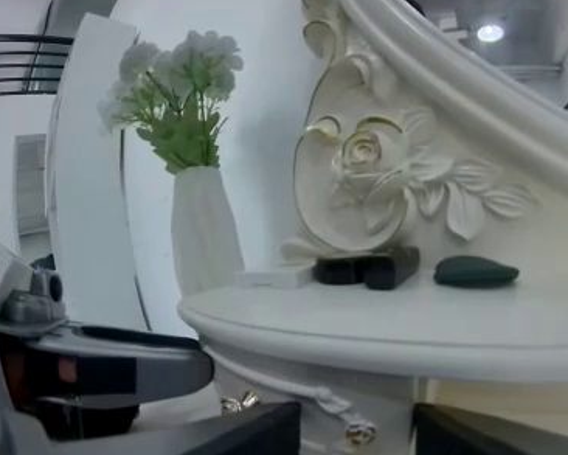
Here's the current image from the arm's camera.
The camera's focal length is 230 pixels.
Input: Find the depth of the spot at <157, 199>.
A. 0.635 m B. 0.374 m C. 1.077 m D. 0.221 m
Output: A
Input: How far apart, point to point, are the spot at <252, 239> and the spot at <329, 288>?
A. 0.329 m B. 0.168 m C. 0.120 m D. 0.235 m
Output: D
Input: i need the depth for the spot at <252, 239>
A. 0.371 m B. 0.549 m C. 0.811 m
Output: A
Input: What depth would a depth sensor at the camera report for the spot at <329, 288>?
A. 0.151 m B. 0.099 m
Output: A
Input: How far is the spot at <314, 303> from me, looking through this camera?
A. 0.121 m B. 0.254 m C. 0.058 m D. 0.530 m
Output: A
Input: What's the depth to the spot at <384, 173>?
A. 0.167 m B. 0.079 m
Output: A
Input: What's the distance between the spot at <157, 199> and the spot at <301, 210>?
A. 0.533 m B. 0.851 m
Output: A
